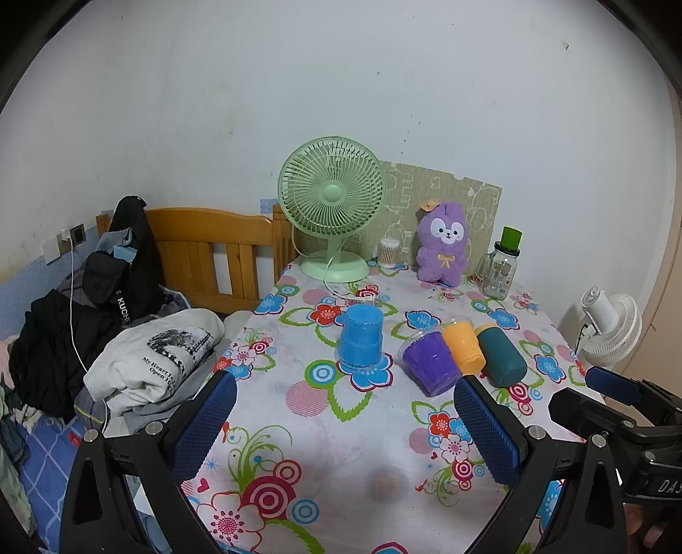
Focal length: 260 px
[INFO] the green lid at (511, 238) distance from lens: 53.8 cm
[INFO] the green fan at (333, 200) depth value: 47.9 cm
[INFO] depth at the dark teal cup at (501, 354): 34.8 cm
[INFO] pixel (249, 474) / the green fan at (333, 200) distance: 46.2 cm
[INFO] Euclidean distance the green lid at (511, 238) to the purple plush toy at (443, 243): 17.8 cm
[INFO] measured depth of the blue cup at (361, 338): 35.4 cm
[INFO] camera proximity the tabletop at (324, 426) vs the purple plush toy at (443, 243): the tabletop
